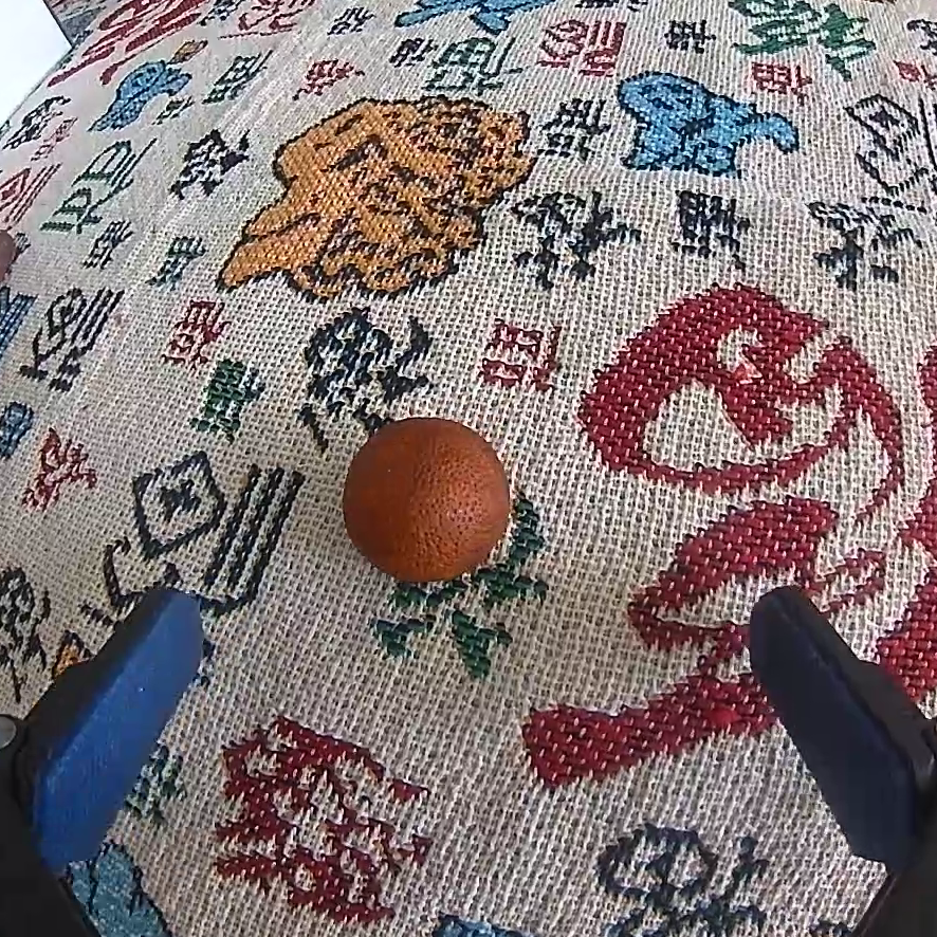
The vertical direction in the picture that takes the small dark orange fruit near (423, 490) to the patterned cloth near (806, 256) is up.
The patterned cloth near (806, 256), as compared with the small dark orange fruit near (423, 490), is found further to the right in the image.
